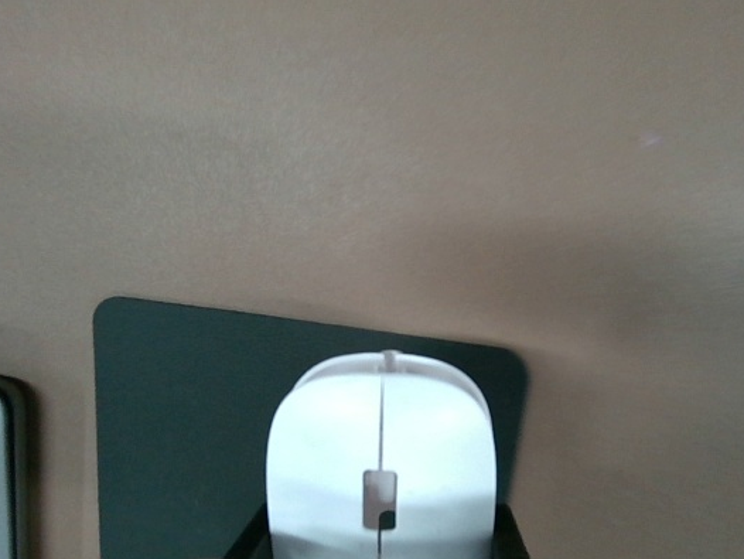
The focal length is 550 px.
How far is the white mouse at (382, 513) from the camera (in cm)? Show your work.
Actual size: about 5.5 cm
Edge pixels: (269, 513), (492, 513)
Size in the image = 492 - 269 = 223 px
Depth = focal length * actual size / size in the image = 550 * 5.5 / 223 = 13.6 cm
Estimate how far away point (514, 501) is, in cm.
20.3
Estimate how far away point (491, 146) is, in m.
0.177
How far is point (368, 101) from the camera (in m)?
0.178
